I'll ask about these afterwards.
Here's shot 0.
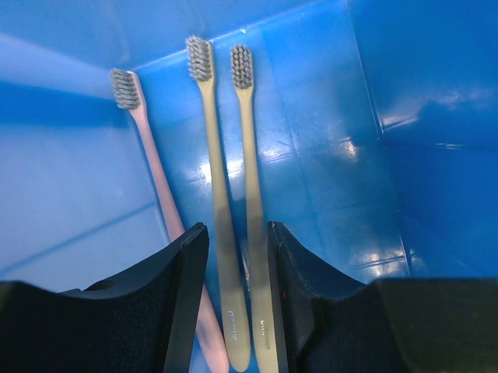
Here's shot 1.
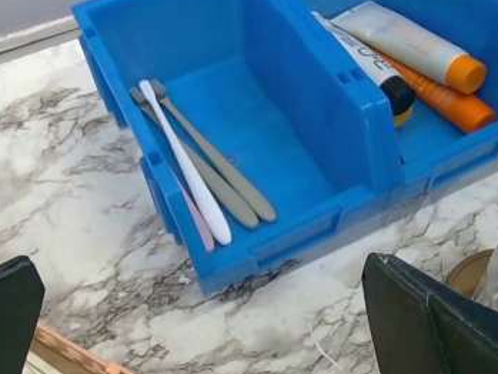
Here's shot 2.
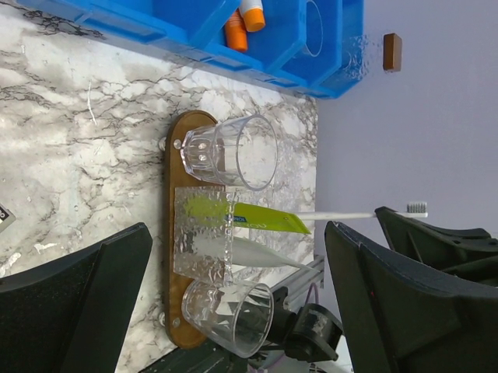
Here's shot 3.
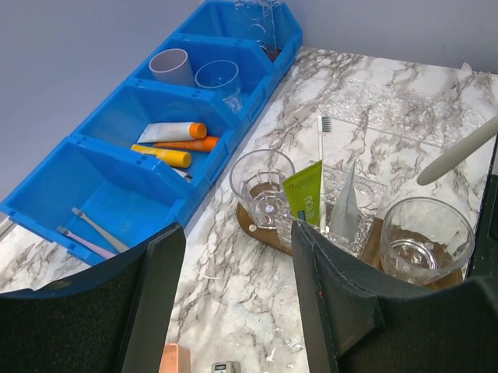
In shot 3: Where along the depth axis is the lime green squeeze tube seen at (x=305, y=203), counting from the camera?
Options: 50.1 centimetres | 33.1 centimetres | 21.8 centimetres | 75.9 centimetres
33.1 centimetres
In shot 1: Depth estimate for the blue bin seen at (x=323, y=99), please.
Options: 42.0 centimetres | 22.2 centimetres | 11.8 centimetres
42.0 centimetres
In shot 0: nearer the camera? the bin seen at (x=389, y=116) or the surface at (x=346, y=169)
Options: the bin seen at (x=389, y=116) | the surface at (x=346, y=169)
the bin seen at (x=389, y=116)
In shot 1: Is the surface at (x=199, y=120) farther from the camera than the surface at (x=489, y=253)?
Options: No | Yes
Yes
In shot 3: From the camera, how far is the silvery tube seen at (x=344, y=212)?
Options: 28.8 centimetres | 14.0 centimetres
28.8 centimetres
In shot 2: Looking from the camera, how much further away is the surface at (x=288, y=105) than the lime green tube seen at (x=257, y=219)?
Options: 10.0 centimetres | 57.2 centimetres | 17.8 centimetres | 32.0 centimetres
32.0 centimetres
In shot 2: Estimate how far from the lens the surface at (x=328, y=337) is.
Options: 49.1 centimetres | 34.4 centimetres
49.1 centimetres
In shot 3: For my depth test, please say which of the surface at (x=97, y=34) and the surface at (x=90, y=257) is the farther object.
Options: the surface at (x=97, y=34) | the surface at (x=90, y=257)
the surface at (x=97, y=34)
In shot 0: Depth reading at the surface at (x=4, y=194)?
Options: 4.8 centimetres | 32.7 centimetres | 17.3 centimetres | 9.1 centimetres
9.1 centimetres
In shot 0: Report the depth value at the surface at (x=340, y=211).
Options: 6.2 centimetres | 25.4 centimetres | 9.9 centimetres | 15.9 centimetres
15.9 centimetres
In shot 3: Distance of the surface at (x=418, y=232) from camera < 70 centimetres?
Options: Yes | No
Yes
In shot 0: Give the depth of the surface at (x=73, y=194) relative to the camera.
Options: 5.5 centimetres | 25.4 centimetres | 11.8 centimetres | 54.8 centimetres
11.8 centimetres
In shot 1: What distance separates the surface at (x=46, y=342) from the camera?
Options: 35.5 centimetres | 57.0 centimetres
35.5 centimetres
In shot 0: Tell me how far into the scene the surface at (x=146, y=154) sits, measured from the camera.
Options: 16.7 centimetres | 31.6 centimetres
16.7 centimetres
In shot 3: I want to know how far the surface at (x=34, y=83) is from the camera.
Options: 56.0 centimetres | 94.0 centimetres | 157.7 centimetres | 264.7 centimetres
56.0 centimetres
